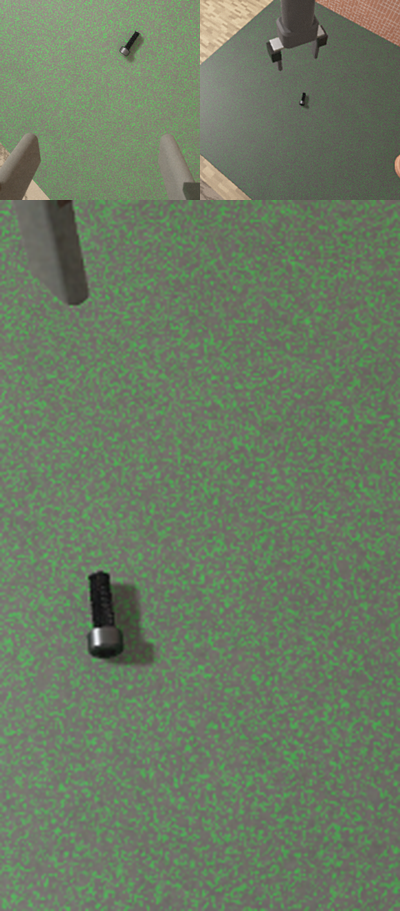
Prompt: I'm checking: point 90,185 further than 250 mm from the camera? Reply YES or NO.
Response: YES

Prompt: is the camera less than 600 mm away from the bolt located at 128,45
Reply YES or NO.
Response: YES

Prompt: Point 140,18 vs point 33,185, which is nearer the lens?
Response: point 140,18

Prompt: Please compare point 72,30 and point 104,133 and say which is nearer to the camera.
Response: point 72,30

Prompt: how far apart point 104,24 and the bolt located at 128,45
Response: 56 mm

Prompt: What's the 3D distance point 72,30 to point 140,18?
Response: 119 mm

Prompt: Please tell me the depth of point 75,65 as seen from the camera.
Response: 418 mm

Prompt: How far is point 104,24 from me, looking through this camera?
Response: 390 mm

